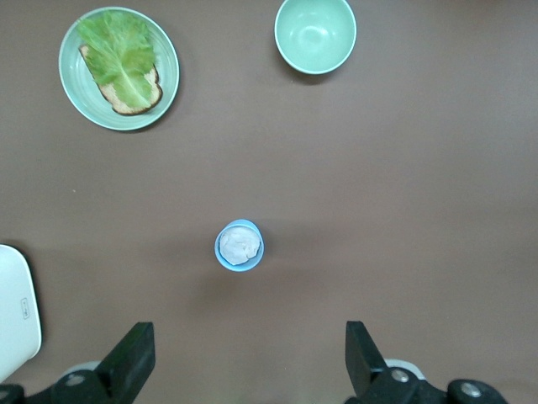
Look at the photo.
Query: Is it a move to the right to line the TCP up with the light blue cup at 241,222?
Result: No.
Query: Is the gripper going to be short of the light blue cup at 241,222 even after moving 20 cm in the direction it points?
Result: Yes.
